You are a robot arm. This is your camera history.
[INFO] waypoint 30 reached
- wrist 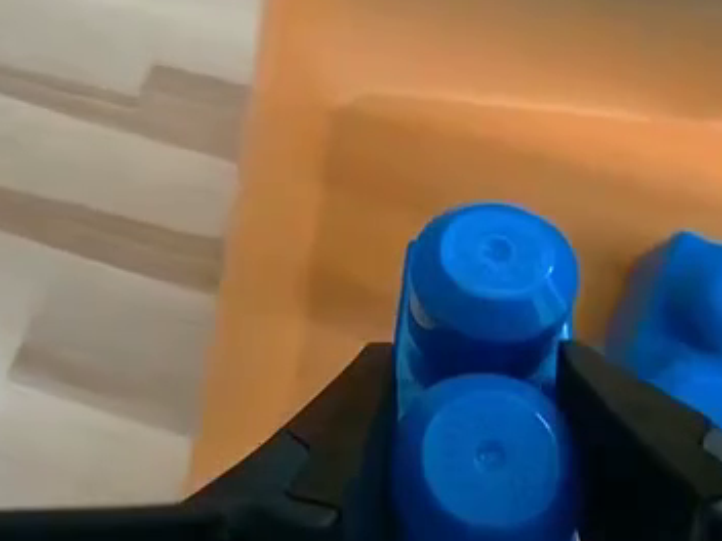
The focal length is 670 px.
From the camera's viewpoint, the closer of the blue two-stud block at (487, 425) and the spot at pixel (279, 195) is the blue two-stud block at (487, 425).
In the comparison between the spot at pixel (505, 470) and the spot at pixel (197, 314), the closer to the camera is the spot at pixel (505, 470).
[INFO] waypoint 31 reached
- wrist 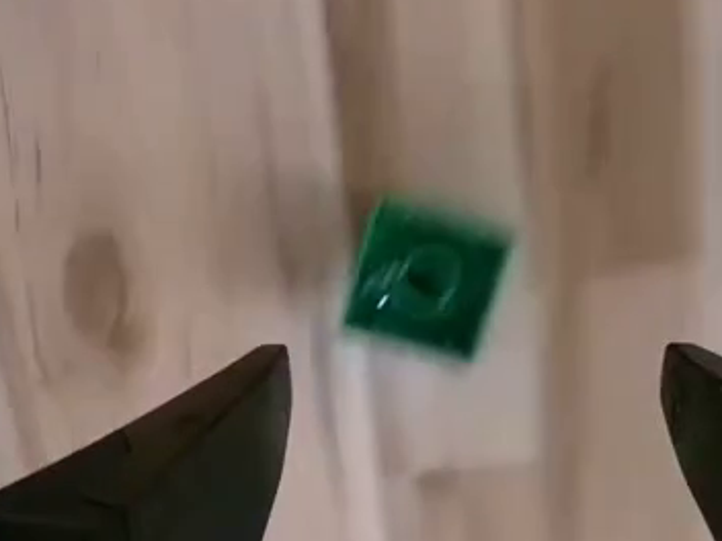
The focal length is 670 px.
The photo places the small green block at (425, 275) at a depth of one hundred forty-seven millimetres.
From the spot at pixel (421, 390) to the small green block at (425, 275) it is forty-four millimetres.
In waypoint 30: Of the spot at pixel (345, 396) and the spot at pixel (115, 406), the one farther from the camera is the spot at pixel (115, 406).
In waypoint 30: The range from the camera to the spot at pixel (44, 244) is two hundred twenty-nine millimetres.
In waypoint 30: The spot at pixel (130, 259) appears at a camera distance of two hundred twenty-six millimetres.
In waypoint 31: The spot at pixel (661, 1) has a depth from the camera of one hundred fifty-three millimetres.
